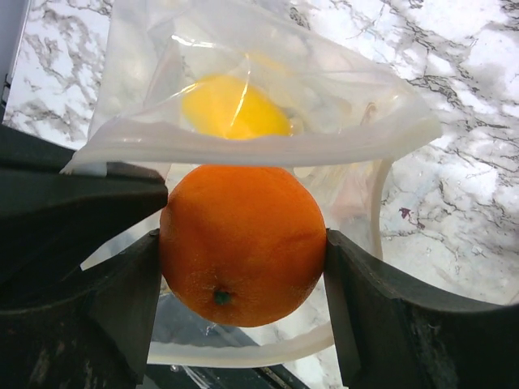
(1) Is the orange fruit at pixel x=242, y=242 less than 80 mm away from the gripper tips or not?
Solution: Yes.
